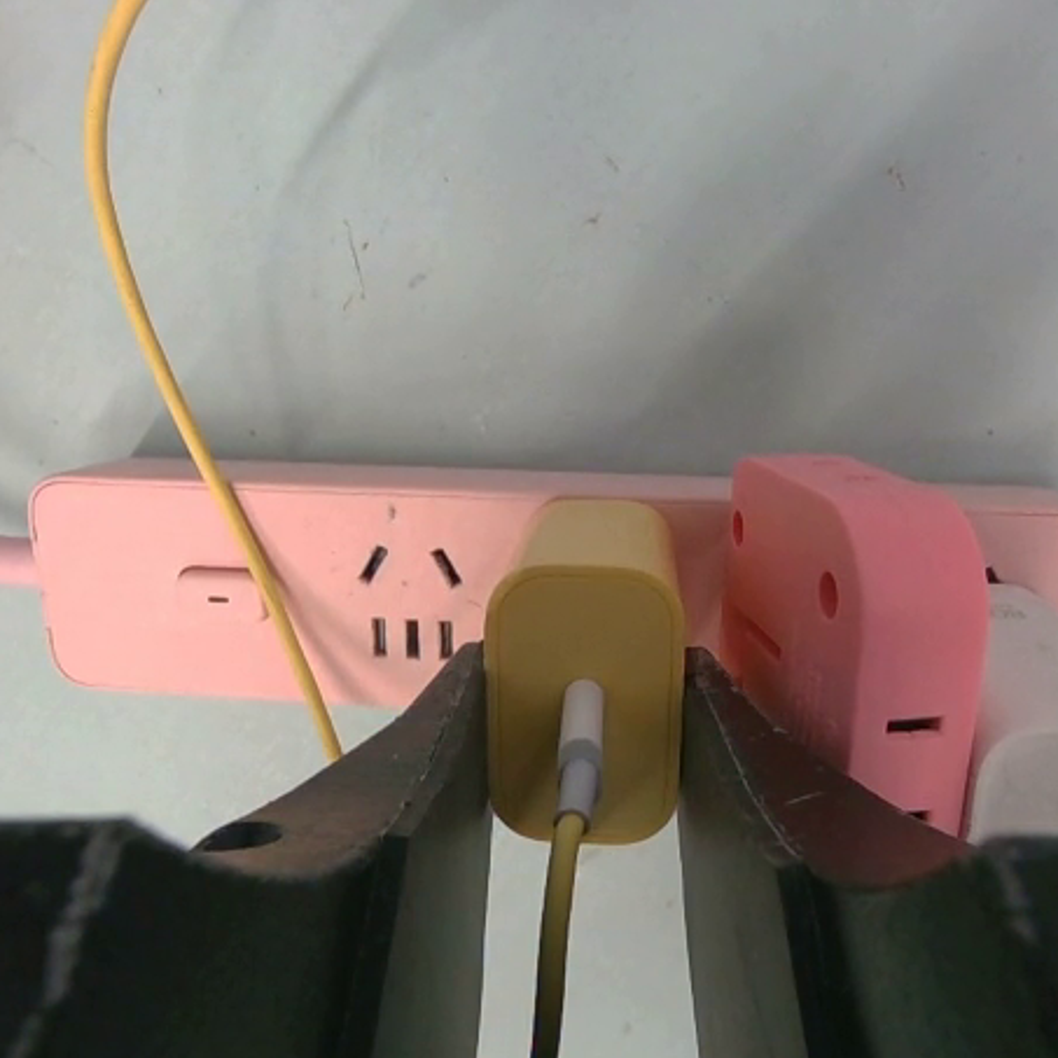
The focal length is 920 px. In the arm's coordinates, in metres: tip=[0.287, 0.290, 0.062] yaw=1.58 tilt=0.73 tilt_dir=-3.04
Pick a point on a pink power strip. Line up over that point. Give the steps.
Pink power strip: at (388, 557)
Where the gripper would land: (587, 665)
Offset right in the image: about -0.039 m
Offset up in the image: about 0.014 m
Image right, in the arm's axes = (cos(yaw), sin(yaw)) = (cos(1.58), sin(1.58)) = (-0.009, 1.000)
Image up, in the arm's axes = (-sin(yaw), cos(yaw)) = (-1.000, -0.009)
Move = offset right * image right + offset up * image up = -0.039 * (-0.009, 1.000) + 0.014 * (-1.000, -0.009) = (-0.014, -0.039) m
Target = tip + move = (0.287, 0.290) + (-0.014, -0.039) = (0.273, 0.251) m
Length of the move = sqrt((-0.014)^2 + (-0.039)^2) = 0.041 m
Lined up to begin with (within 0.02 m)? 0.041 >= 0.02, so no
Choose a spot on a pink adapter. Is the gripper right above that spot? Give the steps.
Pink adapter: at (855, 585)
Where the gripper would land: (587, 665)
Offset right in the image: about 0.035 m
Offset up in the image: about 0.021 m
Image right, in the arm's axes = (cos(yaw), sin(yaw)) = (cos(1.58), sin(1.58)) = (-0.009, 1.000)
Image up, in the arm's axes = (-sin(yaw), cos(yaw)) = (-1.000, -0.009)
Move = offset right * image right + offset up * image up = 0.035 * (-0.009, 1.000) + 0.021 * (-1.000, -0.009) = (-0.021, 0.035) m
Target = tip + move = (0.287, 0.290) + (-0.021, 0.035) = (0.266, 0.325) m
Length of the move = sqrt((-0.021)^2 + 0.035^2) = 0.041 m
Lined up (within 0.02 m)? 0.041 >= 0.02, so no
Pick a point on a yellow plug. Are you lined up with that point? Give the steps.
Yellow plug: at (587, 608)
Where the gripper would land: (587, 665)
Offset right in the image: about 0.002 m
Offset up in the image: about 0.015 m
Image right, in the arm's axes = (cos(yaw), sin(yaw)) = (cos(1.58), sin(1.58)) = (-0.009, 1.000)
Image up, in the arm's axes = (-sin(yaw), cos(yaw)) = (-1.000, -0.009)
Move = offset right * image right + offset up * image up = 0.002 * (-0.009, 1.000) + 0.015 * (-1.000, -0.009) = (-0.015, 0.002) m
Target = tip + move = (0.287, 0.290) + (-0.015, 0.002) = (0.272, 0.292) m
Length of the move = sqrt((-0.015)^2 + 0.002^2) = 0.015 m
Lined up (within 0.02 m)? 0.015 < 0.02, so yes
